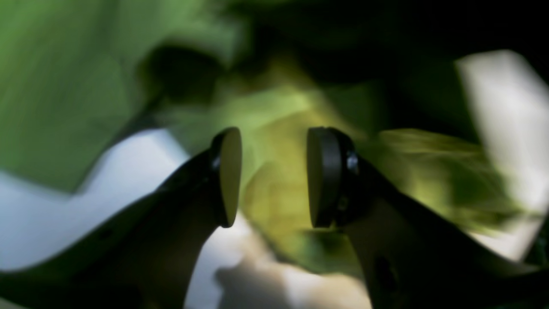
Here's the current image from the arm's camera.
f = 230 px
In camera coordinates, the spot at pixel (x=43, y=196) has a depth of 12 cm.
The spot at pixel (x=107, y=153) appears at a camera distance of 14 cm.
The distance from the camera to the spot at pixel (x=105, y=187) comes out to 13 cm.
